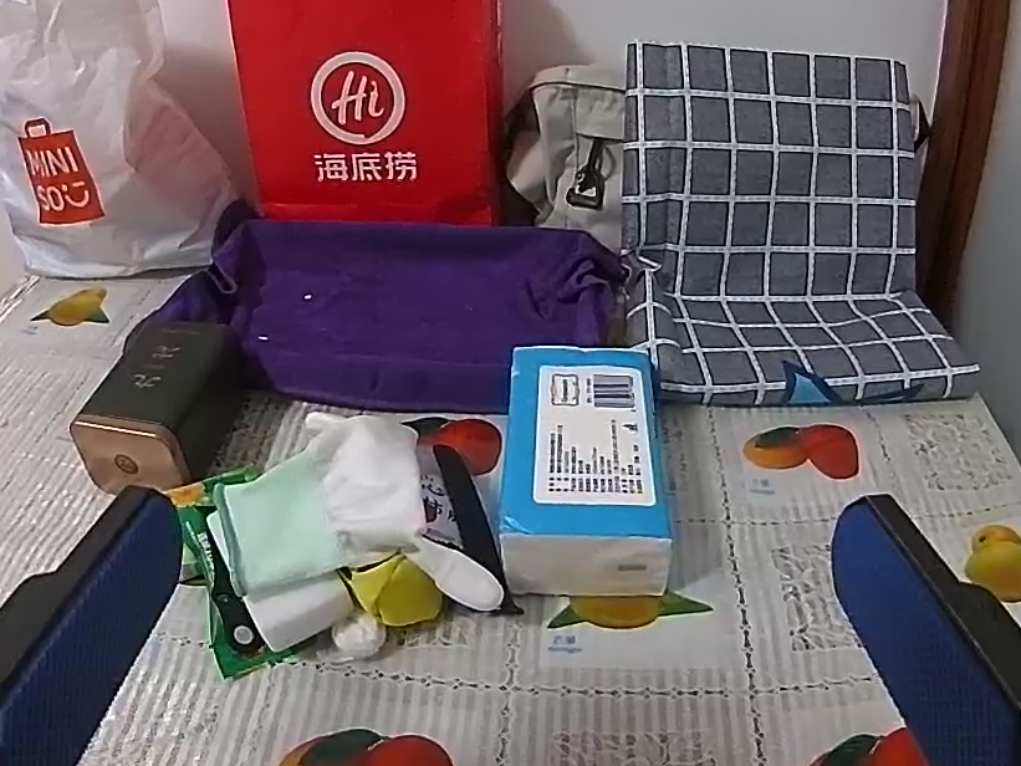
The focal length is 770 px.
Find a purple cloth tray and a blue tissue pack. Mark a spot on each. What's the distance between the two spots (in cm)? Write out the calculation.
Purple cloth tray: pixel (351, 313), depth ≈ 63.2 cm
Blue tissue pack: pixel (586, 516), depth ≈ 37.6 cm
Gap in the image plane ≈ 19.3 cm
Depth gap = 63.2 − 37.6 = 25.6 cm
Straight-line distance = √(gap in the image plane² + depth gap²) = √(19.3² + 25.6²) = 32.1 cm
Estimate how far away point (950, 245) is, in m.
0.759
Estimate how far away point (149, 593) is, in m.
0.093
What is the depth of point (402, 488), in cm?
37.6
